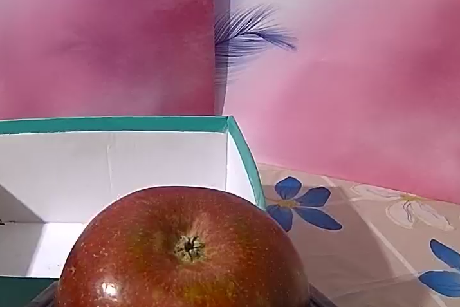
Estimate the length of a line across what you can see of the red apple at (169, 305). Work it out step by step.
True span: about 5.9 cm
Edges: (55, 305), (307, 305)
Span in pixels = 307 - 55 = 252 px
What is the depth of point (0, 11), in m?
0.436
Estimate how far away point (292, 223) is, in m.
0.446
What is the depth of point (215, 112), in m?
0.549
